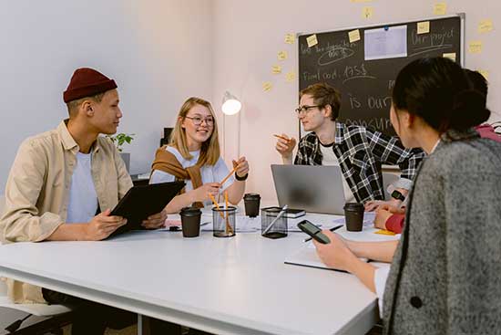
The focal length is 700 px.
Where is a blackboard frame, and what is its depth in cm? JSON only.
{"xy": [383, 26], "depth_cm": 448.3}
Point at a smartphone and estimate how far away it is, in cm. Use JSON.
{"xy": [313, 232], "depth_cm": 240.8}
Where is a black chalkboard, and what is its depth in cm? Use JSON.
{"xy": [374, 72], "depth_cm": 455.5}
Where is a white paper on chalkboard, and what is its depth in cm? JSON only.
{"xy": [385, 43], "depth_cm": 449.6}
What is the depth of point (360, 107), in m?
4.624
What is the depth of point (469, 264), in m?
2.020
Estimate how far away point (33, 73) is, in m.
3.913
